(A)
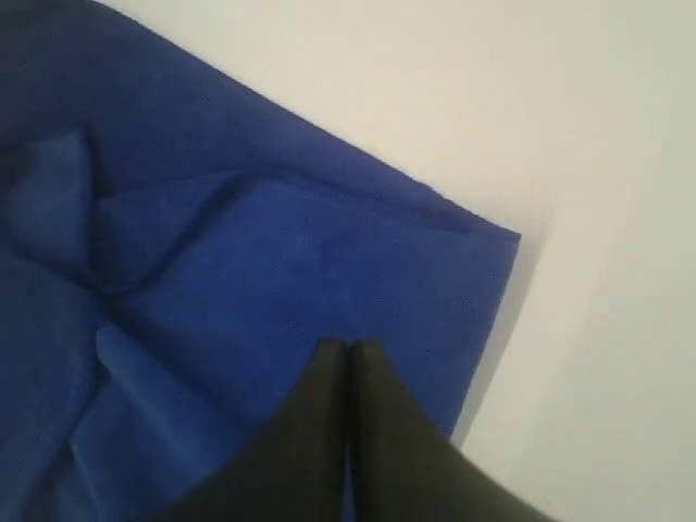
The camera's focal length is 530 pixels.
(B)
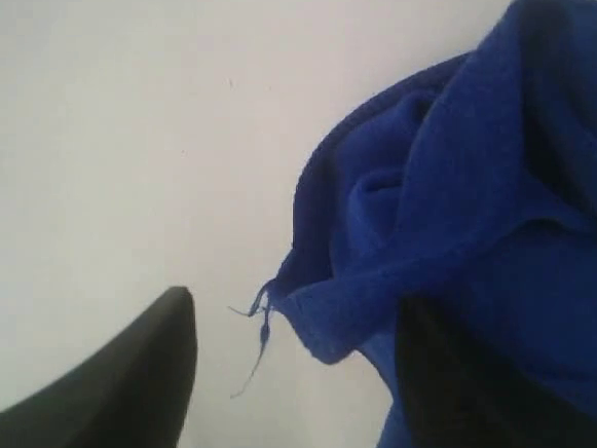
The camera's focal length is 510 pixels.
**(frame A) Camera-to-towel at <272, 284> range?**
The distance from the camera to the towel at <272, 284> comes out to 25.9cm.

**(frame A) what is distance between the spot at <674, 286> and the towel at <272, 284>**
The Euclidean distance from the spot at <674, 286> to the towel at <272, 284> measures 18.2cm.

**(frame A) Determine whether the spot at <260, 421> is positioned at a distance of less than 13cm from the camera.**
No.

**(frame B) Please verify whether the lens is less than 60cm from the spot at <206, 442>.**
Yes.

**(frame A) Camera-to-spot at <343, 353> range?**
The distance from the camera to the spot at <343, 353> comes out to 10.6cm.

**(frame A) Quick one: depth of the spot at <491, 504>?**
The spot at <491, 504> has a depth from the camera of 6.2cm.

